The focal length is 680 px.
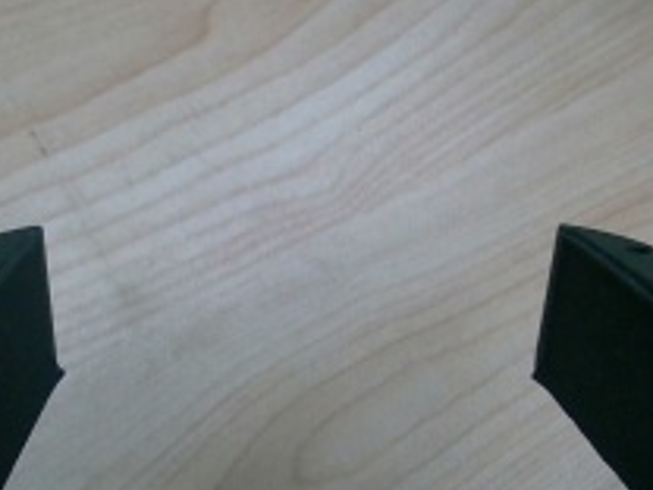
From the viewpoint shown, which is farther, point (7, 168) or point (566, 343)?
point (7, 168)

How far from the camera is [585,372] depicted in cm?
9.8

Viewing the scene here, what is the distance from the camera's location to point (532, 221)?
0.18 metres

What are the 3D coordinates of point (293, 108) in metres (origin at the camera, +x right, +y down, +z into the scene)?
(-0.009, -0.037, 0.184)

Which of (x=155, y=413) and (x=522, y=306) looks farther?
(x=522, y=306)

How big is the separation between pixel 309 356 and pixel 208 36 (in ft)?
0.33

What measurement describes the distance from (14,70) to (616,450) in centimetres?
16.7

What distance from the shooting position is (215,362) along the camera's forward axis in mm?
144

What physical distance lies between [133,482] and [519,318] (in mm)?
92

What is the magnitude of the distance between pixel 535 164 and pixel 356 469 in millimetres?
95

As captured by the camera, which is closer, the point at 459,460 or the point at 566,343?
the point at 566,343

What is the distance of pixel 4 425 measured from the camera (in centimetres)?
8.1

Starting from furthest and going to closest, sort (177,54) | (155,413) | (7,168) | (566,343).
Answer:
(177,54) > (7,168) > (155,413) > (566,343)

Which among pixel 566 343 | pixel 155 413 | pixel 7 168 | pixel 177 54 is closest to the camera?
pixel 566 343

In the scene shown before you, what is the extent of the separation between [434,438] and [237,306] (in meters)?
0.05

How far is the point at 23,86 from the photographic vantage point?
17.5 centimetres

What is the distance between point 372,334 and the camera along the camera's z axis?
15.3 cm

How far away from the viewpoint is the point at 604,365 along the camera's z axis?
0.09m

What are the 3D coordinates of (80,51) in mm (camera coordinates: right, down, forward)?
(-69, -54, 184)

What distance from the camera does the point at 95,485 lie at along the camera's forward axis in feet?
0.42

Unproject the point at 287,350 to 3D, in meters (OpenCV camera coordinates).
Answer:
(-0.009, 0.023, 0.148)

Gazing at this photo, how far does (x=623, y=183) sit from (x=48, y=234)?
0.14 meters

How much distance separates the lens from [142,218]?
0.523ft
